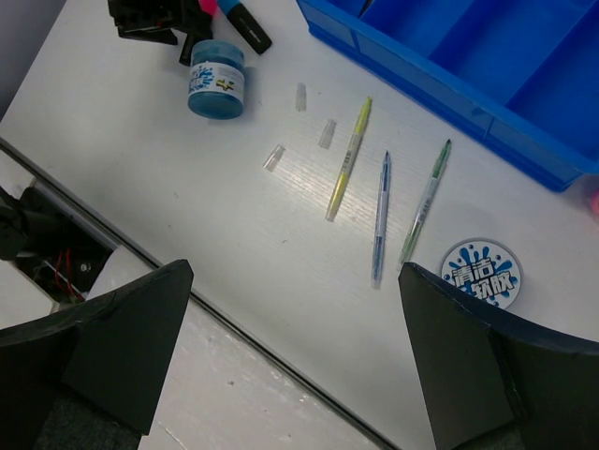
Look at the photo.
Straight-line distance, the spot at pixel [211, 104] to the round lid at [477, 273]: 33 centimeters.
The segment joining the spot at pixel [545, 397] and the spot at pixel [59, 367] has a length of 9 centimeters.
In this image, the depth of the spot at pixel [211, 104] is roughly 43 centimeters.
The straight-line distance between the spot at pixel [372, 391] and the spot at pixel [372, 160] is 24 centimeters.
